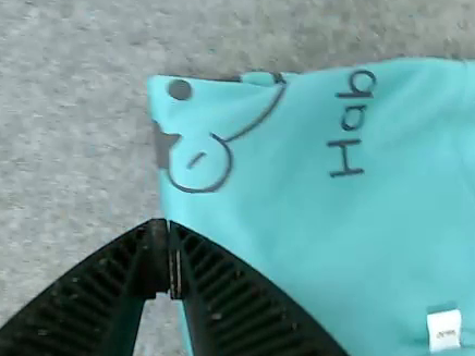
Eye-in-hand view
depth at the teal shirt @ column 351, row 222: 20.8 cm.
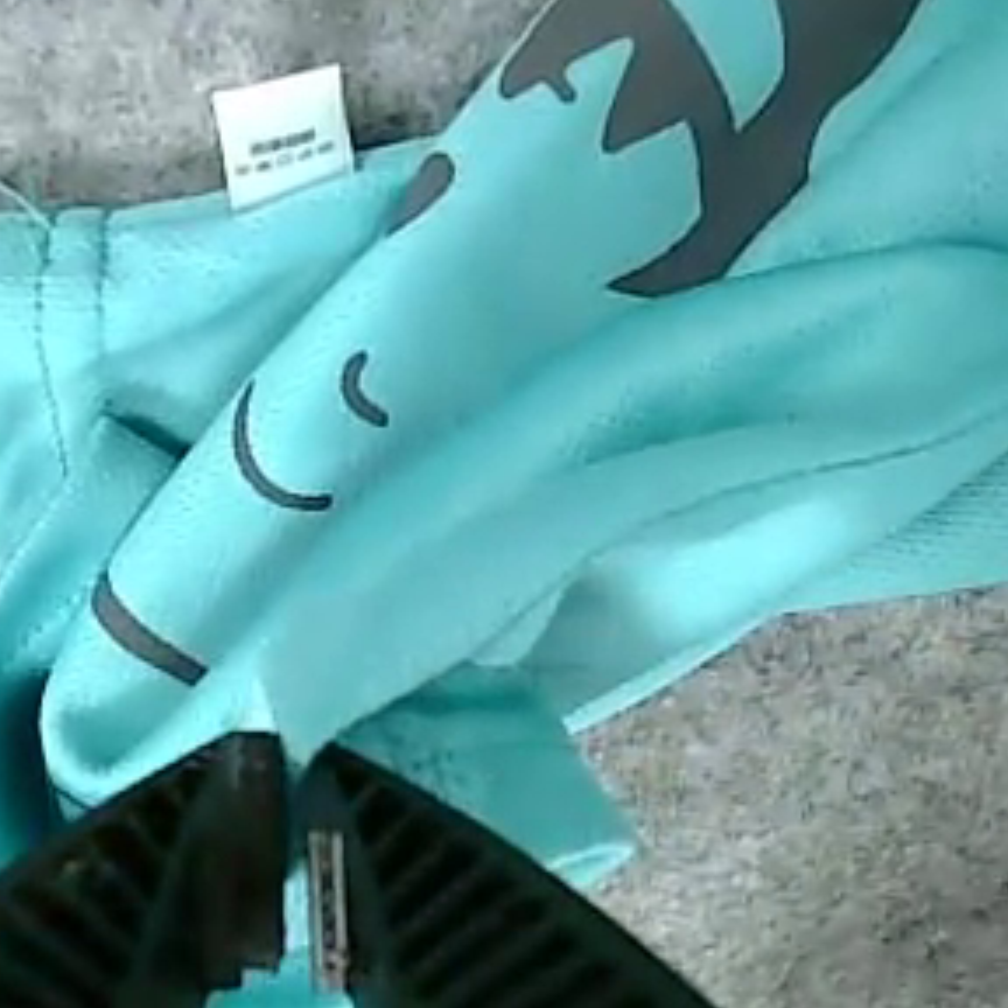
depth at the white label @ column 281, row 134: 18.1 cm.
